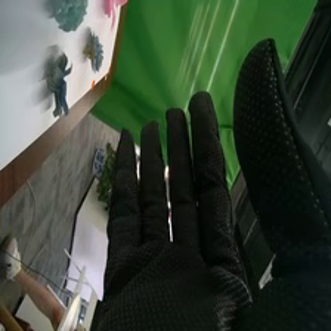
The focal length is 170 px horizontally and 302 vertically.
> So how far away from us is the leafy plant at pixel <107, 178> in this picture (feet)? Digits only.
9
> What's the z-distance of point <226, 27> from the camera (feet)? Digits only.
4
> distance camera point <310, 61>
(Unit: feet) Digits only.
6
